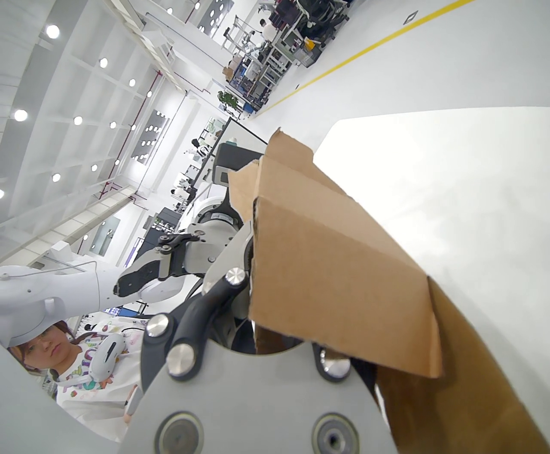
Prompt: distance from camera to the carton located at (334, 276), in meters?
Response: 0.070 m

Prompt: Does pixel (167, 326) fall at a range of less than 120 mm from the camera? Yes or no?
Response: yes

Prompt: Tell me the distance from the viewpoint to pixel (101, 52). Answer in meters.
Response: 3.768 m

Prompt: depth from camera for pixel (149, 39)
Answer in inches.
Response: 153.0 in

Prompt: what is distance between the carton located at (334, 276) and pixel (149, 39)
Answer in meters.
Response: 5.794 m

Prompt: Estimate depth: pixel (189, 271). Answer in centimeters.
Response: 21.6 cm

